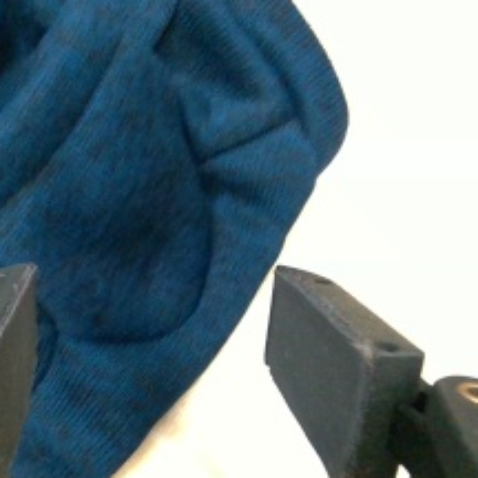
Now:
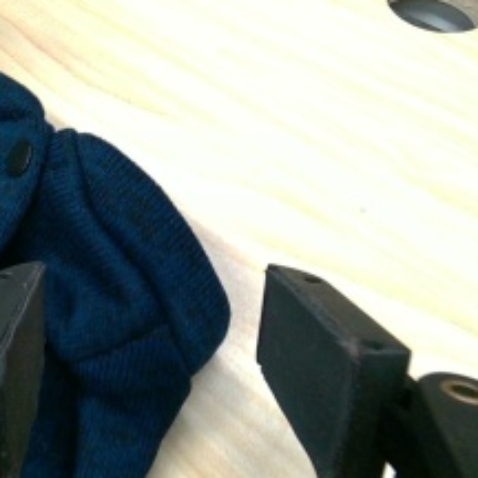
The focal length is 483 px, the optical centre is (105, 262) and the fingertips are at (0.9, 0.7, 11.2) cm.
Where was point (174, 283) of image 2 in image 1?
[307, 79]
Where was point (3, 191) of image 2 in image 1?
[146, 6]
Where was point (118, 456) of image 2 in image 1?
[252, 241]
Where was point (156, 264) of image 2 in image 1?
[290, 63]
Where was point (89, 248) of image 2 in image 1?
[230, 50]
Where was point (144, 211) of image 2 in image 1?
[282, 14]
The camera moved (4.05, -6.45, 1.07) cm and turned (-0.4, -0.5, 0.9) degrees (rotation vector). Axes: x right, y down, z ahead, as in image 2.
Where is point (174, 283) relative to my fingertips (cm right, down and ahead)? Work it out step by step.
Same point in image 1: (307, 79)
Lens distortion: small
Corrected for the turn = (307, 79) rotated by (0.4, 0.5, -0.9) degrees = (310, 71)
Disparity in y = 71 - 283 = -212 px
Pixels from centre = 71 - 262 = -191 px
Depth = (focal length · move down - pixels from centre · move ahead) / disparity = (483 · (-6.45) - (-191) · 1.07) / (-212) = (-3115.35 - (-204.37)) / (-212) = -2910.98 / (-212) = 13.7 cm
Right of the camera = (x - centre x) · depth / focal length = (174 - 105) · 13.7 / 483 = 2.0 cm
Down from the camera = (y - centre y) · depth / focal length = (283 - 262) · 13.7 / 483 = 0.6 cm
Offset = (right, down, depth) - fingertips = (2.0, 0.6, 13.7) - (0.9, 0.7, 11.2) = (1.1, -0.1, 2.5) cm
Is that point where the fingertips would close? no
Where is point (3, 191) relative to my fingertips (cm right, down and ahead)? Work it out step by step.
Same point in image 1: (146, 6)
Lens distortion: small
Corrected for the turn = (146, 6) rotated by (0.4, 0.5, -0.9) degrees = (146, 1)
Disparity in y = 1 - 191 = -190 px
Pixels from centre = 1 - 262 = -261 px
Depth = (focal length · move down - pixels from centre · move ahead) / disparity = (483 · (-6.45) - (-261) · 1.07) / (-190) = (-3115.35 - (-279.27)) / (-190) = -2836.08 / (-190) = 14.9 cm
Right of the camera = (x - centre x) · depth / focal length = (3 - 105) · 14.9 / 483 = -3.1 cm
Down from the camera = (y - centre y) · depth / focal length = (191 - 262) · 14.9 / 483 = -2.2 cm
Offset = (right, down, depth) - fingertips = (-3.1, -2.2, 14.9) - (0.9, 0.7, 11.2) = (-4.0, -2.9, 3.7) cm
Is that point where the fingertips would close? no
